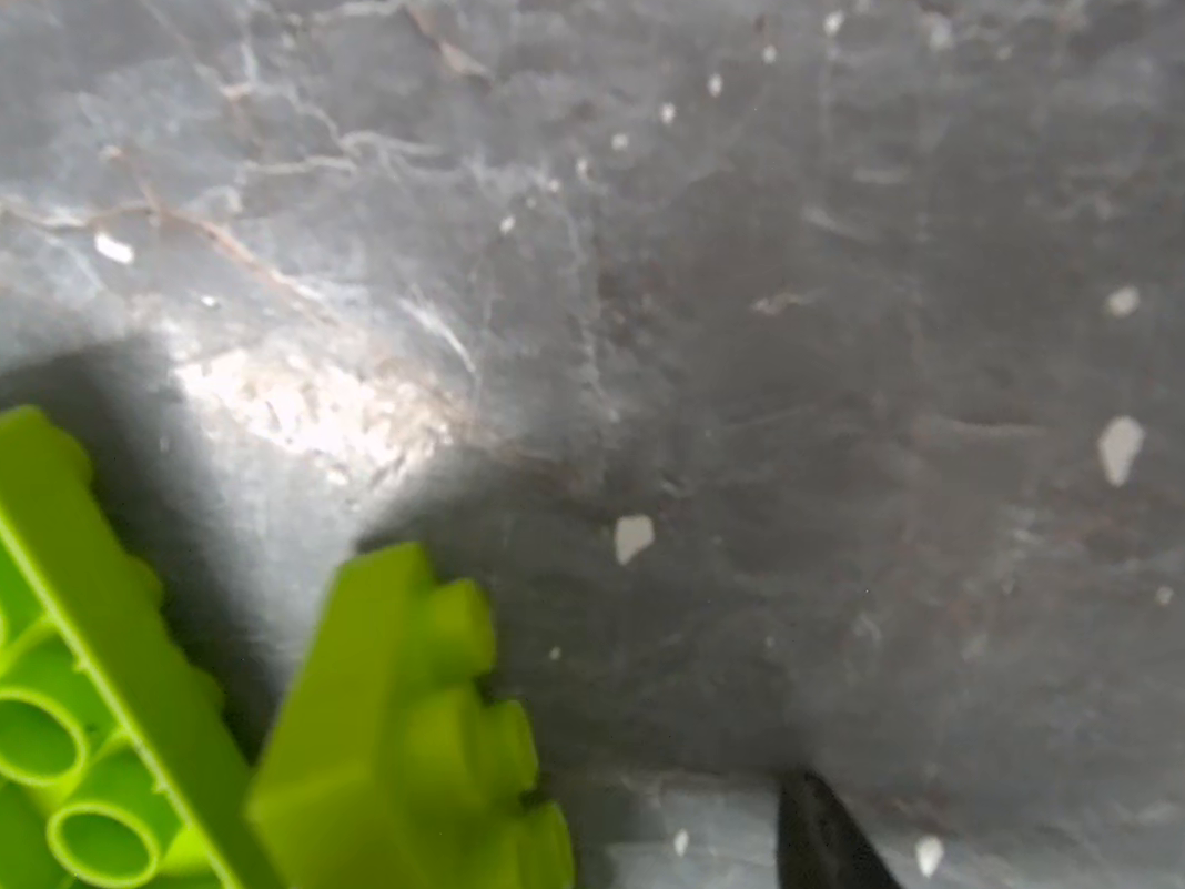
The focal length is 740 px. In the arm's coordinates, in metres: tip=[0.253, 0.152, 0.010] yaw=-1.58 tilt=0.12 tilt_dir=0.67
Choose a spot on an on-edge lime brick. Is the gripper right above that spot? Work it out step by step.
On-edge lime brick: pixel (401, 811)
Going straight down, the gripper lands at: (605, 791)
Offset right in the picture ≈ -0.013 m
Offset up in the picture ≈ 0.030 m, after correcting for the viewing angle (in raw pixels, the point is below the landing spot)
Picture right, in the arm's axes = (cos(yaw), sin(yaw)) = (cos(-1.58), sin(-1.58)) = (-0.009, -1.000)
Picture up, in the arm's axes = (-sin(yaw), cos(yaw)) = (1.000, -0.009)
Move = offset right * picture right + offset up * picture up = -0.013 * (-0.009, -1.000) + 0.030 * (1.000, -0.009) = (0.030, 0.013) m
New position = tip + move = (0.253, 0.152) + (0.030, 0.013) = (0.283, 0.165) m
Distance to move = sqrt(0.030^2 + 0.013^2) = 0.033 m
Lined up (within 0.02 m)? 0.033 >= 0.02, so no
